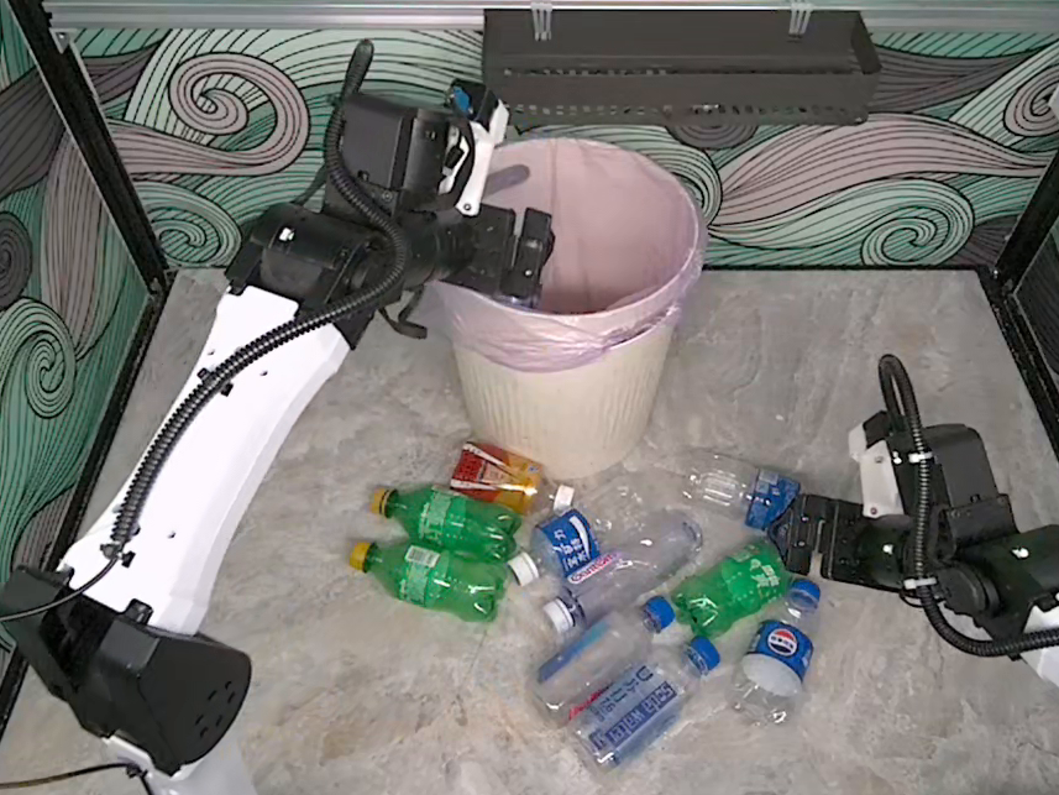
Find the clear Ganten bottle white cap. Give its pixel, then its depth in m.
(617, 548), 0.921 m
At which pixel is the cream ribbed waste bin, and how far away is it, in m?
(601, 420), 0.937 m
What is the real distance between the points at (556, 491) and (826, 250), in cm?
55.6
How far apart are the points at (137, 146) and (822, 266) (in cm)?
92.2
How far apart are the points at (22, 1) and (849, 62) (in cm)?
87.6
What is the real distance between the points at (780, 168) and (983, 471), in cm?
61.3
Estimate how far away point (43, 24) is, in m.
0.963
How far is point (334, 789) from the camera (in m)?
0.815
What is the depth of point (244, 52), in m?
1.028
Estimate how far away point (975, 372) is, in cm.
112.9
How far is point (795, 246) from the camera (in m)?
1.247
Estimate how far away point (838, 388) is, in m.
1.109
